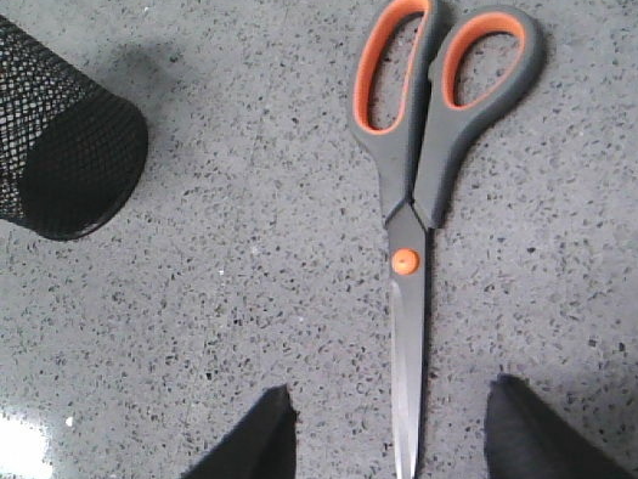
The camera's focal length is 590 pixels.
fingertips to the scissors at (417, 152) along approach axis	138 millimetres.
sideways and up-down TCP shift to the scissors at (417, 152)	Right by 11 millimetres / up by 30 millimetres.
